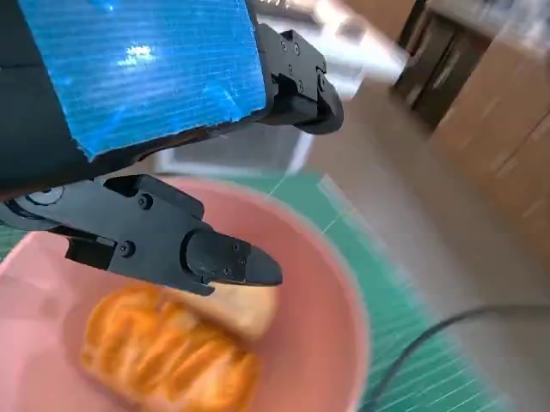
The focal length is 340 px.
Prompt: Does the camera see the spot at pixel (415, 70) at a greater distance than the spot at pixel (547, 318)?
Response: yep

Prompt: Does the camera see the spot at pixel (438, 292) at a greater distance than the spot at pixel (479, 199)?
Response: nope

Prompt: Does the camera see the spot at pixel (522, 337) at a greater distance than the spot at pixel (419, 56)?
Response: nope

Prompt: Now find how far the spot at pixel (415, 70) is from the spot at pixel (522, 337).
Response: 2.27m

